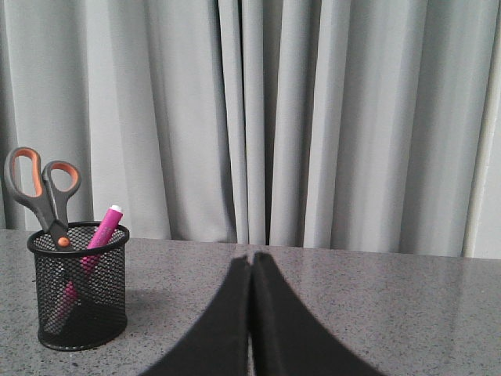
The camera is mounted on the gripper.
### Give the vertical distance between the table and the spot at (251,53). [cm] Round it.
31 centimetres.

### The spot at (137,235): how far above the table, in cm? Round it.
0 centimetres.

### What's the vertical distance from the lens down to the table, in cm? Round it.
23 centimetres.

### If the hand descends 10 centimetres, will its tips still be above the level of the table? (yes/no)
Yes.

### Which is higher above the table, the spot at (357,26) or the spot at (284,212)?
The spot at (357,26).

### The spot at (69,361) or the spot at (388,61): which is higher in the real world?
The spot at (388,61).

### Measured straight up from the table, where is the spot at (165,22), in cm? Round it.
36 centimetres.

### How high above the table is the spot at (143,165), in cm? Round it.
13 centimetres.

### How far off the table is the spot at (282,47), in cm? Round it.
32 centimetres.

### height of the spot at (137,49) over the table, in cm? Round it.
31 centimetres.

